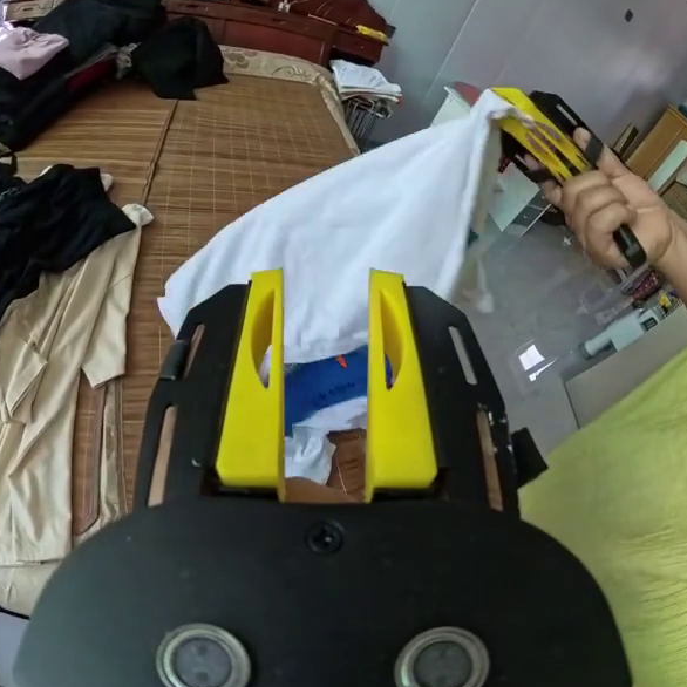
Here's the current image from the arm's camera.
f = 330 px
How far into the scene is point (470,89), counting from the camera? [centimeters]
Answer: 196.5 centimeters
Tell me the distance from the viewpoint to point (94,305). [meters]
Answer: 0.583 meters
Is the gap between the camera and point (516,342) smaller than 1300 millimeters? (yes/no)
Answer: No
